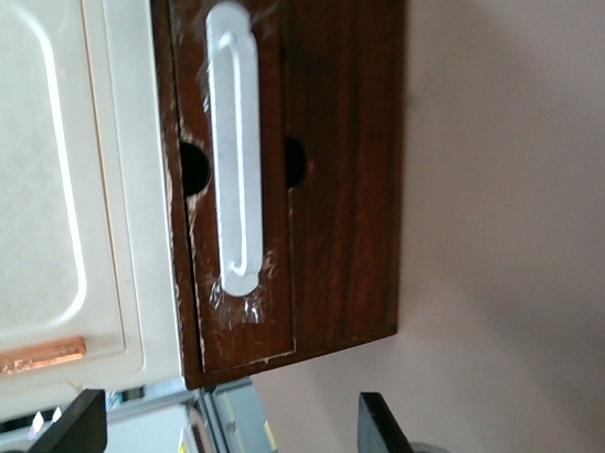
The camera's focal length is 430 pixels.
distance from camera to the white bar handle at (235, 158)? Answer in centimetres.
The depth is 30.4 centimetres.
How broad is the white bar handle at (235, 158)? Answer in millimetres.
About 32 millimetres.
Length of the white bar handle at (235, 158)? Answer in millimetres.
It's 210 millimetres long.
